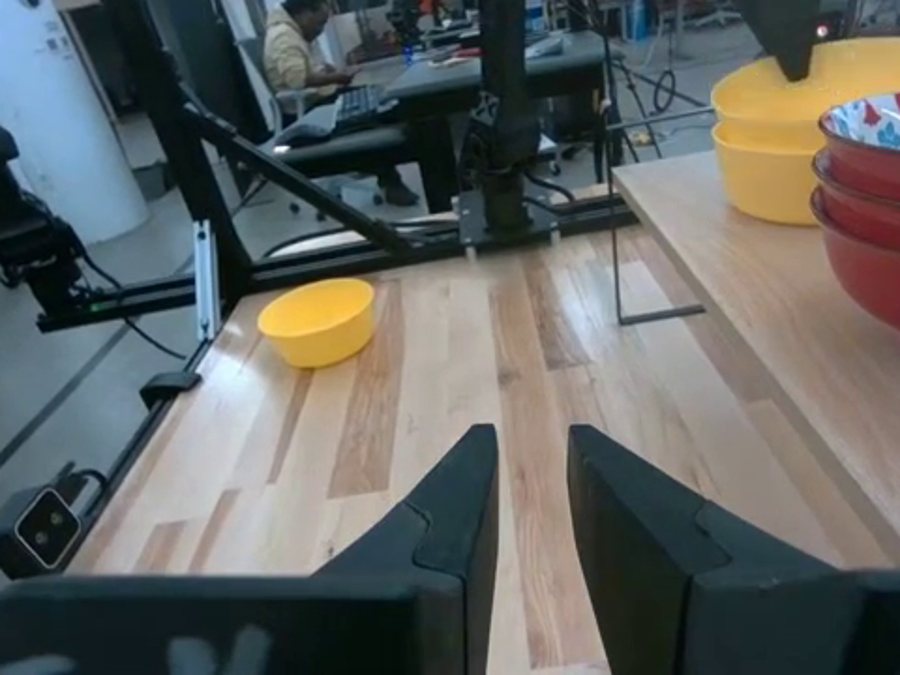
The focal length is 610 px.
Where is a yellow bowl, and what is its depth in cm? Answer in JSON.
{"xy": [317, 330], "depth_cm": 57.3}
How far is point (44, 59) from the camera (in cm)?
327.4
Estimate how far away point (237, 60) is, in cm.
353.5
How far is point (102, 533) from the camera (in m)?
0.450
